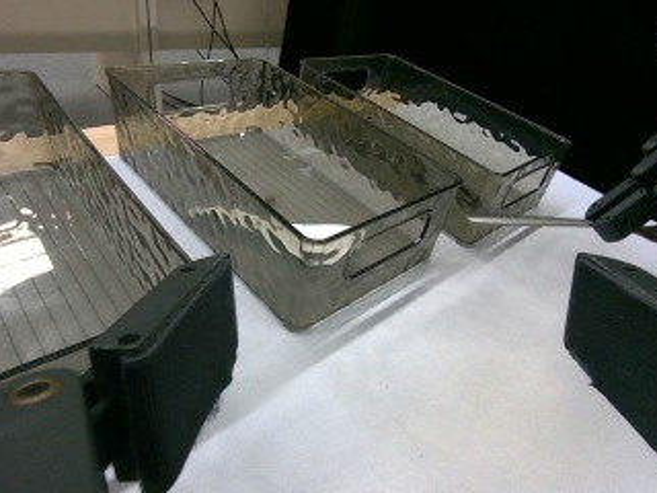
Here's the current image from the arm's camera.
Has pixel (645, 169) got more than 42 cm of space between it and the camera? Answer in JSON. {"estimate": false}
Farther one, pixel (495, 444) or pixel (157, 389)? Answer in JSON. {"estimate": "pixel (495, 444)"}
How far off is pixel (637, 292) from whoever took this picture? Answer in cm. Answer in JSON. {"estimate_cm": 7.2}
Find the depth of pixel (81, 239). Answer in cm. Answer in JSON. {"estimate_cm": 31.9}
Give the depth of pixel (319, 95) relative to the camera. Answer in cm. Answer in JSON. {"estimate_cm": 41.4}
I want to know how far pixel (235, 224) is from the camera. Answer in cm. Answer in JSON. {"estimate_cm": 29.2}
